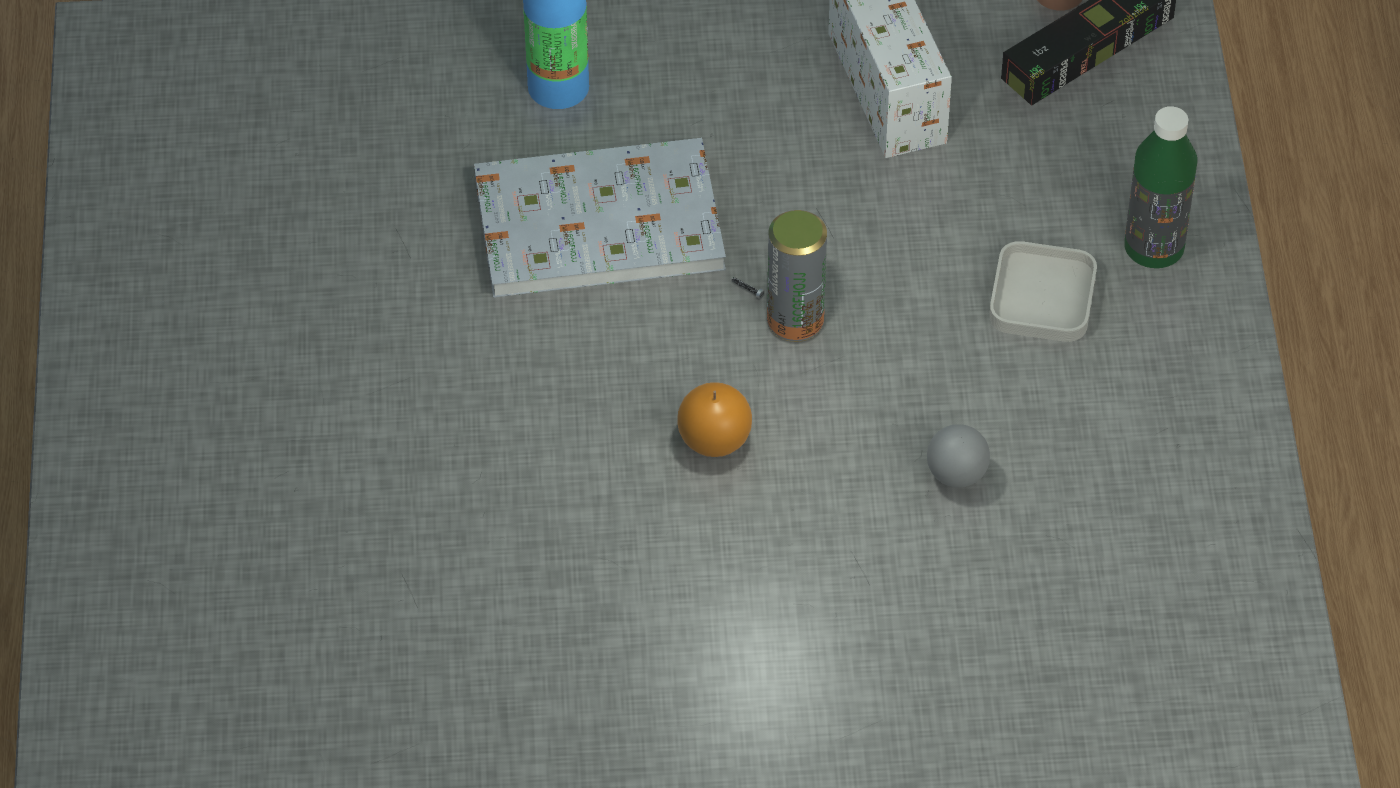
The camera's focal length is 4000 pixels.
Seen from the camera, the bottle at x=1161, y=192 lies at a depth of 3.67 m.
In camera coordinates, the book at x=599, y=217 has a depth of 3.77 m.
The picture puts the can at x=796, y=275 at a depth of 3.63 m.
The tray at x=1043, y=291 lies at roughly 3.74 m from the camera.
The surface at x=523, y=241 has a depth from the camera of 3.76 m.
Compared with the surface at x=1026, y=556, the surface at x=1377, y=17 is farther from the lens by 1.36 m.
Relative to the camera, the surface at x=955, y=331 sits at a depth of 3.71 m.
